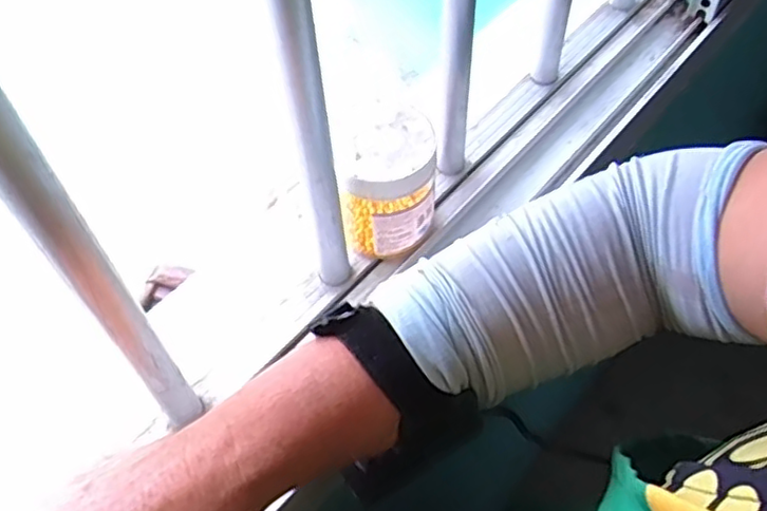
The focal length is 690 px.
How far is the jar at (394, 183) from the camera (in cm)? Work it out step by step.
Edge pixels: (392, 107), (381, 259)
True span ≈ 9.1 cm
Span in pixels = √((392 − 381)² + (259 − 107)²) = 152 px
Distance = focal length × true span / span in pixels = 690 × 9.1 / 152 = 41.3 cm
